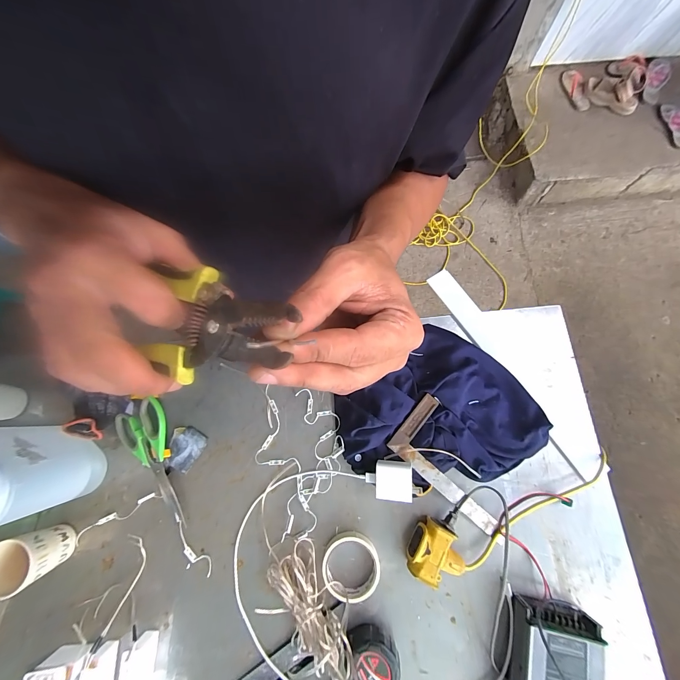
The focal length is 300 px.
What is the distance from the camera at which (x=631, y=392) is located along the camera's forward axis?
1.289 metres

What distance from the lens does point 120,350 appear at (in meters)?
0.155

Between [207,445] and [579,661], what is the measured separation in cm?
64.0

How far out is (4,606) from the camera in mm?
488

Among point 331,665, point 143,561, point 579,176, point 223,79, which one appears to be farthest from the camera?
point 579,176

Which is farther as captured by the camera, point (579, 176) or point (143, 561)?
point (579, 176)

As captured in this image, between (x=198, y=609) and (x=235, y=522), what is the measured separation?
13.6 cm

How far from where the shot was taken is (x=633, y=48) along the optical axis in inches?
61.87

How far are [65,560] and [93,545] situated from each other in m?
0.038

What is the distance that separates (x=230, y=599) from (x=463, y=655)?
37.5 centimetres

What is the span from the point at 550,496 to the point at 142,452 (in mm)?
693

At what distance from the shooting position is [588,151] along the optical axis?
1.512 m

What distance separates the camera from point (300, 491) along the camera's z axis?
0.508m

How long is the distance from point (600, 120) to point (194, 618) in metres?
2.455

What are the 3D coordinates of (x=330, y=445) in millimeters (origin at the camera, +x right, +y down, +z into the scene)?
(-17, 188, 527)

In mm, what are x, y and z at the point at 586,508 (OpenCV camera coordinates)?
(418, 287, 503)

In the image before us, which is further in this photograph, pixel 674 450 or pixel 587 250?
pixel 587 250

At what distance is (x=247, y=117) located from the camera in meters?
0.178

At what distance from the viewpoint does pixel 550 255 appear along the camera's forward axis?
1.486 meters

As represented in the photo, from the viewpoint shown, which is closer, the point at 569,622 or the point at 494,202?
the point at 569,622

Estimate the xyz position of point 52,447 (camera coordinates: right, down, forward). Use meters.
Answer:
(-0.441, 0.165, 0.454)

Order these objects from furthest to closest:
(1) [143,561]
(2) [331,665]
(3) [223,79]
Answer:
(1) [143,561], (2) [331,665], (3) [223,79]

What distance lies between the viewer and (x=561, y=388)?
0.550 metres
